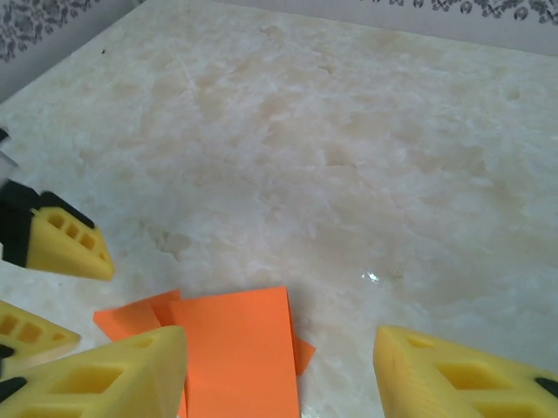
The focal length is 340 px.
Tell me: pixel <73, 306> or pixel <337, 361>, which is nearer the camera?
Pixel <337, 361>
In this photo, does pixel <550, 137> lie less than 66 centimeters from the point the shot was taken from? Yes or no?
Yes
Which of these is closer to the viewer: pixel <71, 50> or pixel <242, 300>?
Pixel <242, 300>
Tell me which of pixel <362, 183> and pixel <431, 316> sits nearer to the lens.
Pixel <431, 316>
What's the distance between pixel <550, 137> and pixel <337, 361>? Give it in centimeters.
30.7 centimeters
